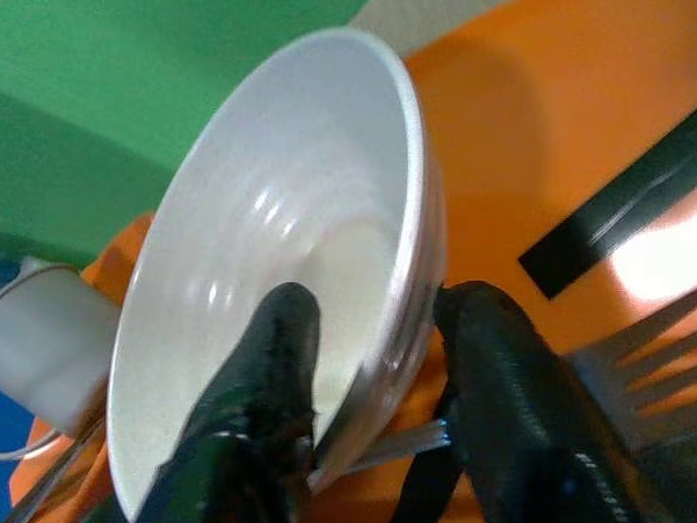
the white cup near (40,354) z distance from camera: 26.2 centimeters
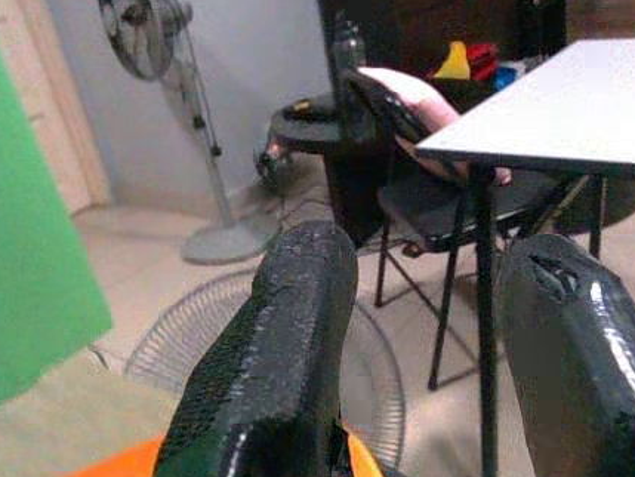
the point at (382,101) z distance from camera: 110.2 centimeters
